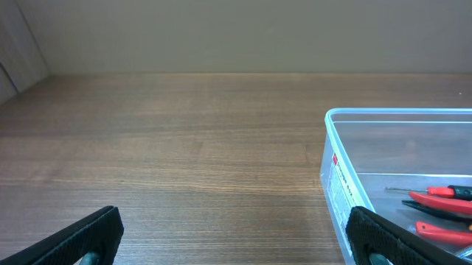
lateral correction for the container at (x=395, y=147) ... Right
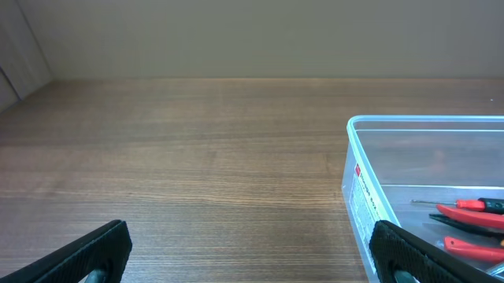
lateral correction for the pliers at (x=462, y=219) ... Right
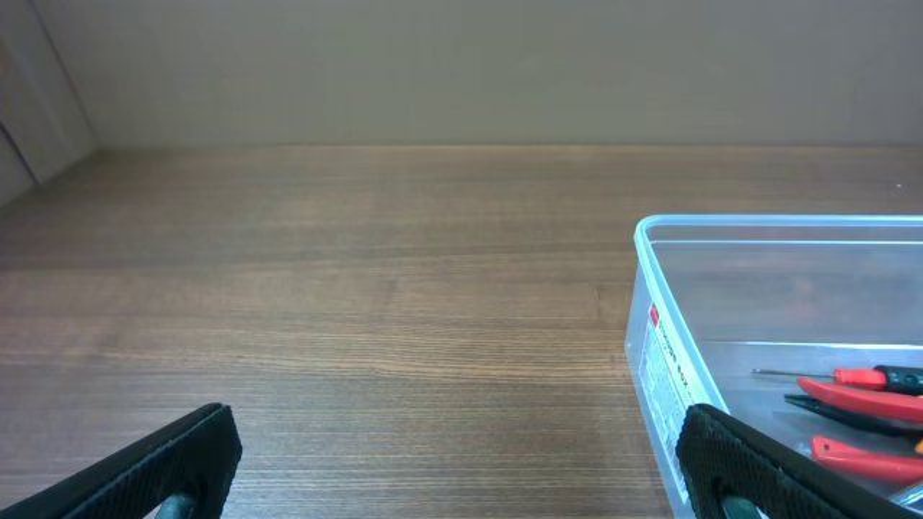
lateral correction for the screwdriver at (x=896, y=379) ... Right
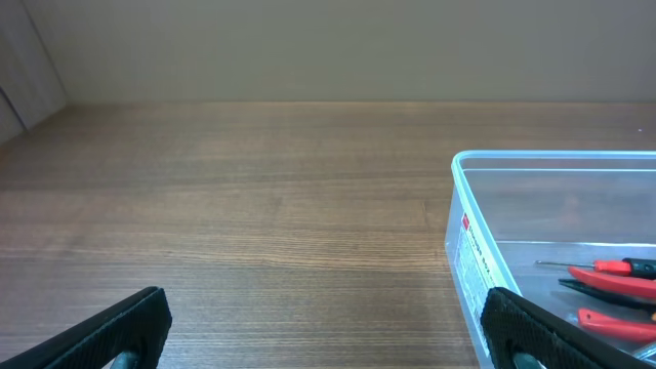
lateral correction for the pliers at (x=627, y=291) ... Right
